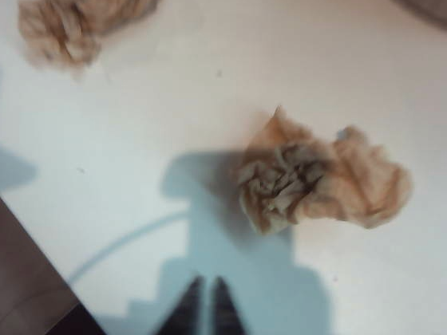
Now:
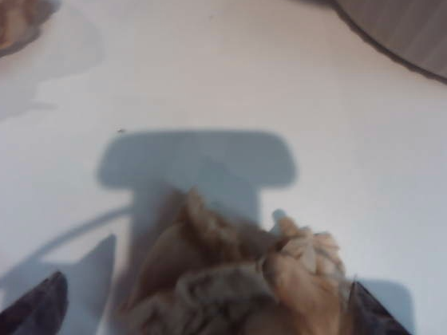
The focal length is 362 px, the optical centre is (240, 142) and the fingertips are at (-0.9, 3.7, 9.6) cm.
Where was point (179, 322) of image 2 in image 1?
[272, 179]
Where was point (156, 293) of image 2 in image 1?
[257, 159]
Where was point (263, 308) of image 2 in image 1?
[331, 173]
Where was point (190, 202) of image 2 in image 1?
[278, 114]
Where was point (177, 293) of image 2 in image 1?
[273, 156]
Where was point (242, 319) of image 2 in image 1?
[316, 179]
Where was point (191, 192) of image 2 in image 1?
[277, 108]
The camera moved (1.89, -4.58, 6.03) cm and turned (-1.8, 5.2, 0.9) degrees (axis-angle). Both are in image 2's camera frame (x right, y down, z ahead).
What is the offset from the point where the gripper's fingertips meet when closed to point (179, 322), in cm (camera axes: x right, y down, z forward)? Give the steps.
In image 1: (272, 179)
Lens distortion: small
With the camera's turn undone = (272, 179) rotated by (1.8, -5.2, -0.9) degrees = (240, 167)
Parallax in y = 167 - 322 = -155 px
Pixels from centre = 167 - 142 = 25 px
Depth = (focal length * move down - pixels from centre * move ahead) / parallax = (362 * (-4.58) - 25 * 6.03) / (-155) = (-1657.96 - 150.75) / (-155) = -1808.71 / (-155) = 11.7 cm
Right of the camera = (x - centre x) * depth / focal length = (179 - 240) * 11.7 / 362 = -2.0 cm
Down from the camera = (y - centre y) * depth / focal length = (322 - 142) * 11.7 / 362 = 5.8 cm
Offset = (right, down, depth) - fingertips = (-2.0, 5.8, 11.7) - (-0.9, 3.7, 9.6) = (-1.1, 2.1, 2.1) cm
Between the fingers? no
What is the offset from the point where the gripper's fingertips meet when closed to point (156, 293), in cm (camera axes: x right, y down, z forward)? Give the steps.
In image 1: (257, 159)
Lens distortion: small
With the camera's turn undone = (257, 159) rotated by (1.8, -5.2, -0.9) degrees = (224, 148)
Parallax in y = 148 - 293 = -145 px
Pixels from centre = 148 - 142 = 6 px
Depth = (focal length * move down - pixels from centre * move ahead) / parallax = (362 * (-4.58) - 6 * 6.03) / (-145) = (-1657.96 - 36.18) / (-145) = -1694.14 / (-145) = 11.7 cm
Right of the camera = (x - centre x) * depth / focal length = (156 - 240) * 11.7 / 362 = -2.7 cm
Down from the camera = (y - centre y) * depth / focal length = (293 - 142) * 11.7 / 362 = 4.9 cm
Offset = (right, down, depth) - fingertips = (-2.7, 4.9, 11.7) - (-0.9, 3.7, 9.6) = (-1.8, 1.2, 2.1) cm
Between the fingers? no
